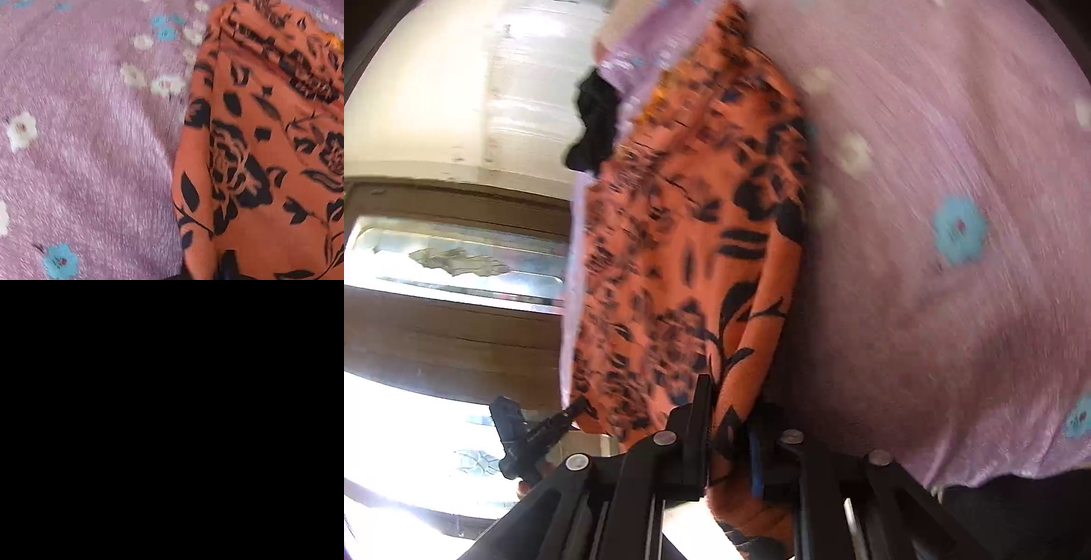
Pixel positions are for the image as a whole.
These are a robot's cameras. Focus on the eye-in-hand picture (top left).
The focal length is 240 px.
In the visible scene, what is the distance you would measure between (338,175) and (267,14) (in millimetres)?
214

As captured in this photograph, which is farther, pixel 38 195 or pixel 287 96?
pixel 287 96

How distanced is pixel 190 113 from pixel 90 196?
7.3 centimetres

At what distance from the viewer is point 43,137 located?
13.1cm

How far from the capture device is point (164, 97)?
167 millimetres

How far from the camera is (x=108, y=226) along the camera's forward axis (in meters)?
0.116

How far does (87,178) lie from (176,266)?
0.222ft

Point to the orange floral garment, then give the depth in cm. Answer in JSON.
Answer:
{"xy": [306, 176], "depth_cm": 16.2}

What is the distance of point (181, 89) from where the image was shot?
17.7 centimetres

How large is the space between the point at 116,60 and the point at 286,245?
0.178 m

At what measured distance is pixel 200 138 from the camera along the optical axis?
128 mm

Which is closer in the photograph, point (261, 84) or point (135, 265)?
point (135, 265)

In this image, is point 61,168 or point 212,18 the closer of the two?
point 61,168

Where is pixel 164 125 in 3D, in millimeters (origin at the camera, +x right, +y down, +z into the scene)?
(-5, -9, 155)

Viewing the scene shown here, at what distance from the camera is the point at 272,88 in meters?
0.195

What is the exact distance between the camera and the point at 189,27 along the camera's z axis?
23.7cm

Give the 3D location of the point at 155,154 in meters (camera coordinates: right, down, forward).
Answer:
(-0.010, 0.008, 0.142)

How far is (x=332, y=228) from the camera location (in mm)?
143
